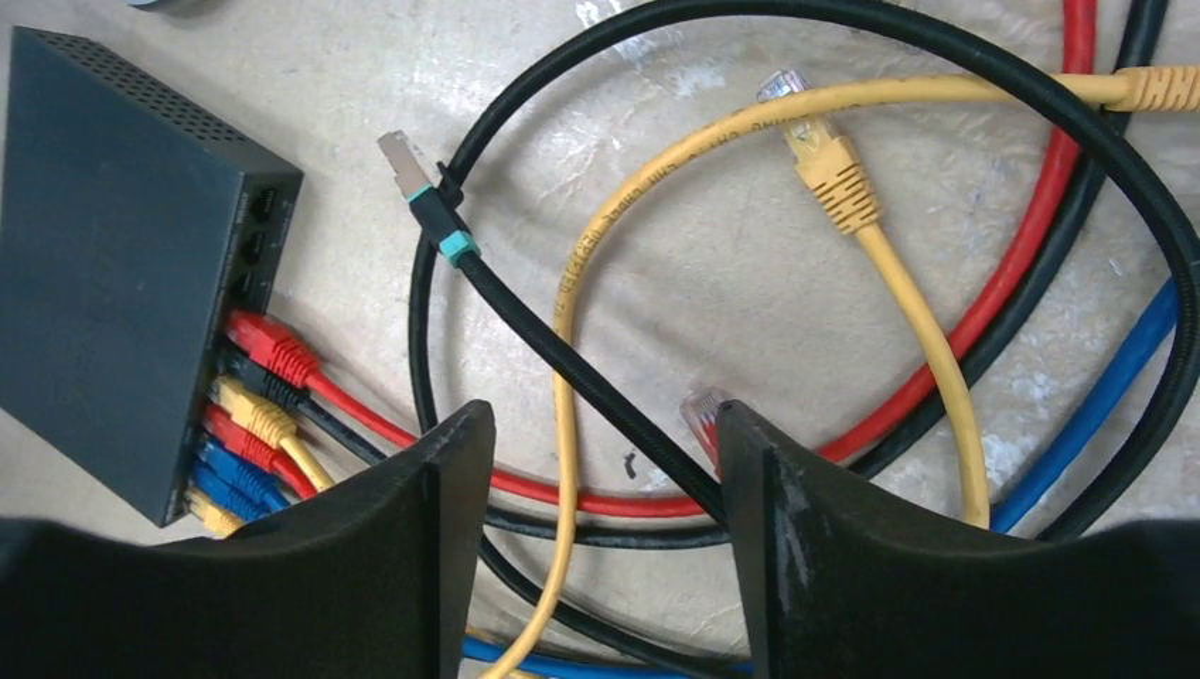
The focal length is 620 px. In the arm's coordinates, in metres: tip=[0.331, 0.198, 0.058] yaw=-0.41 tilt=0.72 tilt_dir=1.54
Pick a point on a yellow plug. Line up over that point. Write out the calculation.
Yellow plug: pixel (256, 413)
Going straight down, the gripper lands at: (650, 409)
Gap right in the image ≈ -0.144 m
Gap up in the image ≈ -0.010 m
Image right, in the arm's axes = (cos(yaw), sin(yaw)) = (cos(-0.41), sin(-0.41)) = (0.917, -0.399)
Image up, in the arm's axes = (-sin(yaw), cos(yaw)) = (0.399, 0.917)
Move = gap right × image right + gap up × image up = -0.144 × (0.917, -0.399) + (-0.010) × (0.399, 0.917) = (-0.136, 0.048) m
Target = tip + move = (0.331, 0.198) + (-0.136, 0.048) = (0.195, 0.246) m
Distance to move = √((-0.136)² + 0.048²) = 0.144 m
Already lined up (within 0.02 m)? 0.144 ≥ 0.02, so no
